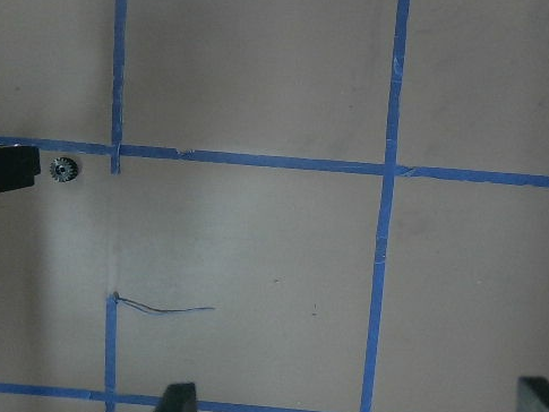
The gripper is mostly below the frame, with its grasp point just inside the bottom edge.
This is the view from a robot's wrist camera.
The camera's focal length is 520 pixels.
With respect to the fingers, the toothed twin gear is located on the left.
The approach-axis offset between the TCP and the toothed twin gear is thirteen inches.
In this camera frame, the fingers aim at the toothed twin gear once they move up.
